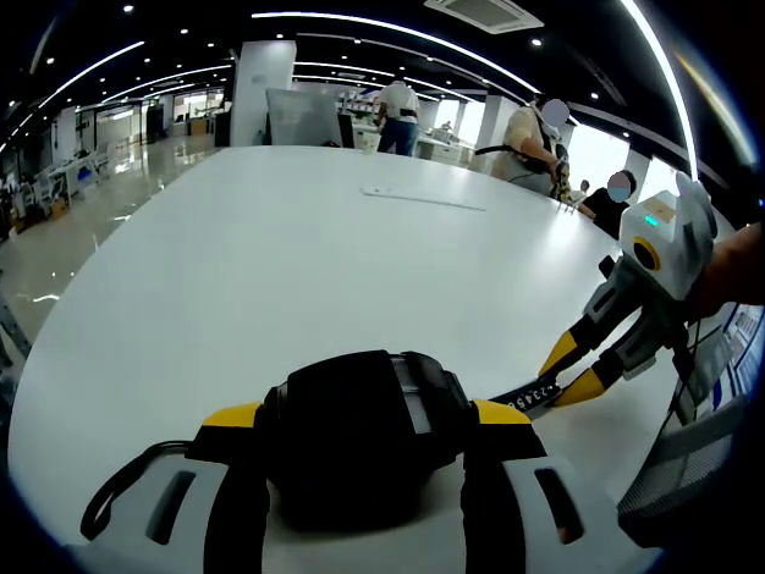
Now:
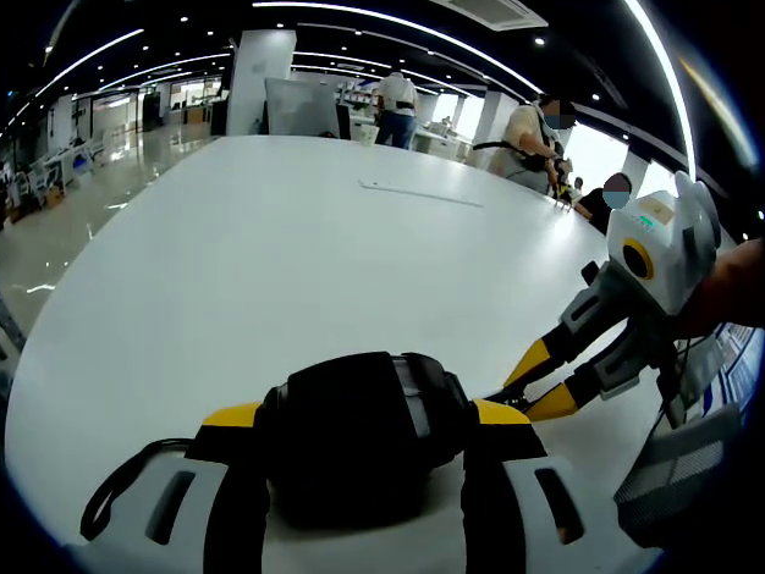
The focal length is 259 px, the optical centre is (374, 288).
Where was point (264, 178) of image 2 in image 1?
[268, 187]
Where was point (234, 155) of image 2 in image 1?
[237, 166]
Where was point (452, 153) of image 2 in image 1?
[455, 158]
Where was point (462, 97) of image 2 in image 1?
[463, 102]
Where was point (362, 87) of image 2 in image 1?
[363, 96]
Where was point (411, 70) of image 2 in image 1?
[411, 77]
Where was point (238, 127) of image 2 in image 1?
[242, 138]
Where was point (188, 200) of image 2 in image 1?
[193, 210]
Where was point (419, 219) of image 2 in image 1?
[423, 223]
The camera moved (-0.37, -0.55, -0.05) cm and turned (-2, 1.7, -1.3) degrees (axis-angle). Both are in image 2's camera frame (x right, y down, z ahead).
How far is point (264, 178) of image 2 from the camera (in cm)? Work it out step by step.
Match in image 1: (268, 187)
Lens distortion: too large to triangulate
Depth: about 43.1 cm
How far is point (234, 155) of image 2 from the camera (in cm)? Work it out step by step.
Match in image 1: (237, 166)
Lens distortion: too large to triangulate
Depth: about 54.9 cm
